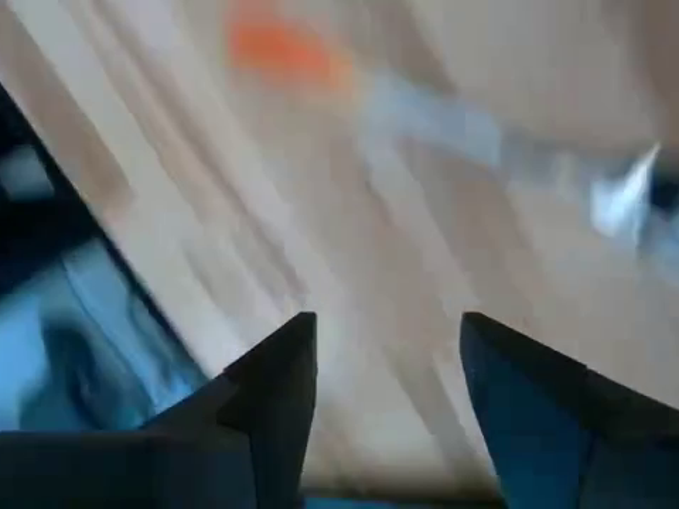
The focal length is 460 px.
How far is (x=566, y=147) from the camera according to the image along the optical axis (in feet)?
0.444

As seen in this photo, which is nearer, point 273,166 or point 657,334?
point 657,334

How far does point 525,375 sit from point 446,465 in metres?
0.184

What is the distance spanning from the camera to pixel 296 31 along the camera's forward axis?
0.523 feet

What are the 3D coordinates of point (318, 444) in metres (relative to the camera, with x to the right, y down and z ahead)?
(-0.013, 0.117, 0.281)

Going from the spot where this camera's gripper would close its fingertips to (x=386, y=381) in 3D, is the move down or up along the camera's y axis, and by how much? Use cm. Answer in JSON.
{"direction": "down", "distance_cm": 4.3}

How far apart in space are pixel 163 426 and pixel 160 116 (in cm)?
18.6

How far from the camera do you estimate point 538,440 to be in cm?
7.0

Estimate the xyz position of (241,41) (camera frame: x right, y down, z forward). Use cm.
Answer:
(-3.7, -8.0, 17.2)

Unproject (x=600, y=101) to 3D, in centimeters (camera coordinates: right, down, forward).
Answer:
(7.3, -4.3, 12.6)

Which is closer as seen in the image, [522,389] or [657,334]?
[522,389]

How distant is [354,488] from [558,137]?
0.796 ft

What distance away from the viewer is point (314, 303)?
8.72 inches

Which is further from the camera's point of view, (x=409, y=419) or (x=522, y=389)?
(x=409, y=419)

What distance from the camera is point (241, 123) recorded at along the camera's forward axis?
0.191m

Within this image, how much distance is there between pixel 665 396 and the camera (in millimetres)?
158

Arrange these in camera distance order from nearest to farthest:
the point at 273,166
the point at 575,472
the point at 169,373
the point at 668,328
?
the point at 575,472
the point at 668,328
the point at 273,166
the point at 169,373

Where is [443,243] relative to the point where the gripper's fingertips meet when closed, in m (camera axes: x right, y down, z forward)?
(0.026, -0.023, 0.063)

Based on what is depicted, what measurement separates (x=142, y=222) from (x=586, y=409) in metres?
0.247

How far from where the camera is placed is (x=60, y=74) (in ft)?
0.756

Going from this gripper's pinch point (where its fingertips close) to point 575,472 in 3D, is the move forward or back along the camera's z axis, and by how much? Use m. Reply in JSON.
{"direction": "back", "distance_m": 0.048}

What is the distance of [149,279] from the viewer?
283 mm

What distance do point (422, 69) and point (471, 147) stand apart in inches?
1.17

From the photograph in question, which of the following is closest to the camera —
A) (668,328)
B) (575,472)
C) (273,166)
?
(575,472)

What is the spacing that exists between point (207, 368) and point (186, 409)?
254 millimetres

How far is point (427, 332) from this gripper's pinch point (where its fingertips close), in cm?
9.2

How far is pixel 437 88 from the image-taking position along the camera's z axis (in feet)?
0.477
